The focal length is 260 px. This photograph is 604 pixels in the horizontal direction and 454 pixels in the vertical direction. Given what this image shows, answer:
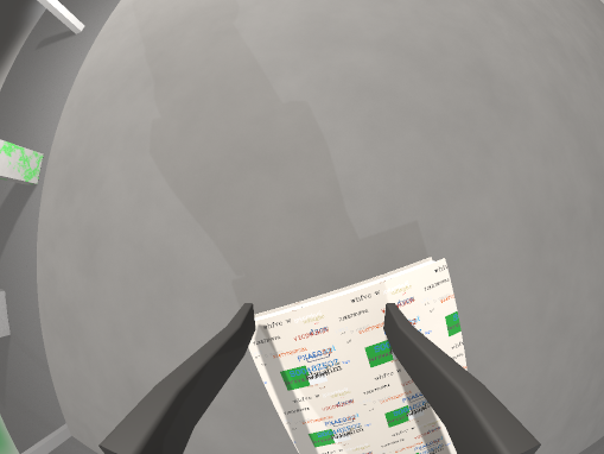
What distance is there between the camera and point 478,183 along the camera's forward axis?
154mm

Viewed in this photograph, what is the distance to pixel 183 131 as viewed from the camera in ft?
0.569

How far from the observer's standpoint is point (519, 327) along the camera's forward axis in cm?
14.2

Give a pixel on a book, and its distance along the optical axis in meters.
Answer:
[360,377], 0.130 meters

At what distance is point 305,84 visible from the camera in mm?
169

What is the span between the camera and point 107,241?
17.3cm

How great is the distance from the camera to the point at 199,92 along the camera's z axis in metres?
0.175

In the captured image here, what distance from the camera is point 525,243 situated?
0.147 metres

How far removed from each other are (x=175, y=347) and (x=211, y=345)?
0.102 meters

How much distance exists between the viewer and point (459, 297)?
149mm

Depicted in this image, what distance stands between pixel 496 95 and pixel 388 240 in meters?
0.165

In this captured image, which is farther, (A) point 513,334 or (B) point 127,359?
(B) point 127,359

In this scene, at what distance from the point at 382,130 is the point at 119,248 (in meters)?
0.216

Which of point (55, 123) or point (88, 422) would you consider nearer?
point (88, 422)

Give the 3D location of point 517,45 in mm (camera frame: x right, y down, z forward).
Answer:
(223, -201, 159)

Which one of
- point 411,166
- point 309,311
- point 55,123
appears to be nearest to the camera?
point 309,311

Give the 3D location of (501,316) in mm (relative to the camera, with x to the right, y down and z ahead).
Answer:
(148, 65, 144)

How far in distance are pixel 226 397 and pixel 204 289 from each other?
0.083m
